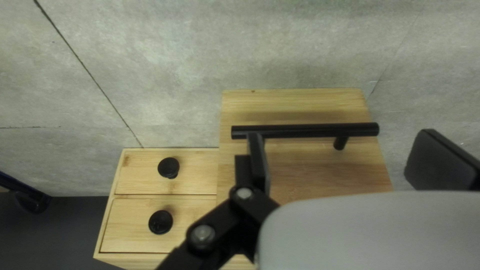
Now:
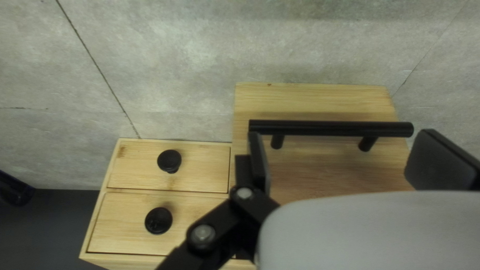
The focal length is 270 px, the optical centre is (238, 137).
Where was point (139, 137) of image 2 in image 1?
[142, 147]
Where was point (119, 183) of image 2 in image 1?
[125, 189]
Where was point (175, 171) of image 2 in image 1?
[175, 176]
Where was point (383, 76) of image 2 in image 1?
[352, 87]
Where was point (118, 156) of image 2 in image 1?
[123, 165]
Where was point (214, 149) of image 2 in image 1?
[210, 155]
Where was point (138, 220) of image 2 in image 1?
[143, 223]
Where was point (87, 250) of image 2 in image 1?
[100, 251]
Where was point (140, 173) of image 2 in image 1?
[144, 180]
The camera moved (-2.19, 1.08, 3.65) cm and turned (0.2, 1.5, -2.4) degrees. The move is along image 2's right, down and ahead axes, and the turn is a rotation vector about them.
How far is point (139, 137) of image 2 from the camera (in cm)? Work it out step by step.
Match in image 1: (142, 147)
Lens distortion: small
Corrected for the turn = (142, 147) rotated by (-0.2, -1.5, 2.4) degrees = (134, 144)
Parallax in y = 144 - 137 = 7 px, too small to triangulate
Estimated depth: about 38.7 cm
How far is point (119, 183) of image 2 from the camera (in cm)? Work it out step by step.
Match in image 1: (125, 189)
Lens distortion: small
Corrected for the turn = (125, 189) rotated by (-0.2, -1.5, 2.4) degrees = (114, 186)
Parallax in x = 114 - 119 = -5 px, too small to triangulate
Estimated depth: about 35.0 cm
